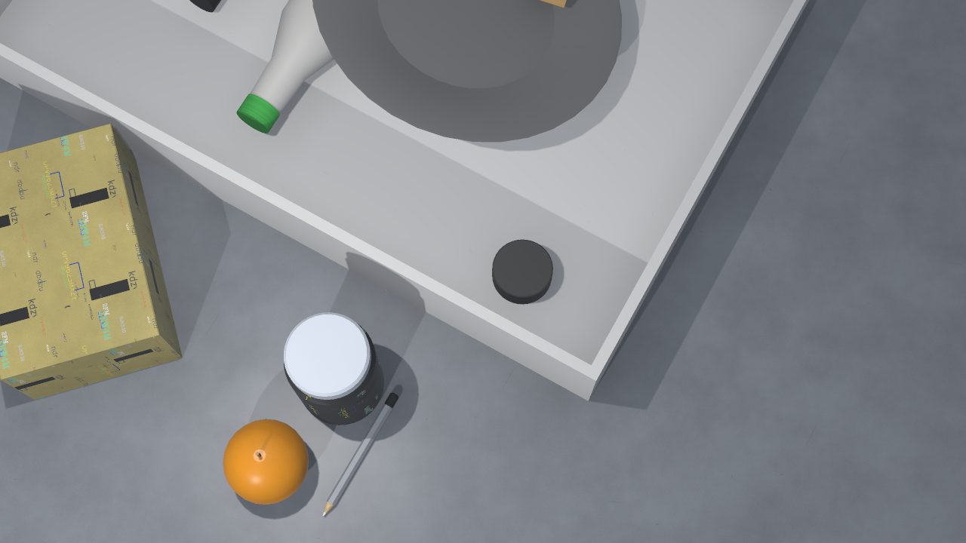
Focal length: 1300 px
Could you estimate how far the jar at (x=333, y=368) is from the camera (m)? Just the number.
0.913

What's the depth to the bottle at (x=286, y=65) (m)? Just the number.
1.043

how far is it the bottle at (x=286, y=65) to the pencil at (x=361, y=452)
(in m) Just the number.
0.313

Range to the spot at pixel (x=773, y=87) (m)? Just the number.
1.090

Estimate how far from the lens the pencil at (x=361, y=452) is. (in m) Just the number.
0.995

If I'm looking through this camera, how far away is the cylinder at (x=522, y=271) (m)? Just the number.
1.018

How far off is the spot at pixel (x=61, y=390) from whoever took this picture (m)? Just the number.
1.010

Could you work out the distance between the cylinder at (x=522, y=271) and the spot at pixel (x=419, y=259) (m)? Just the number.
0.086

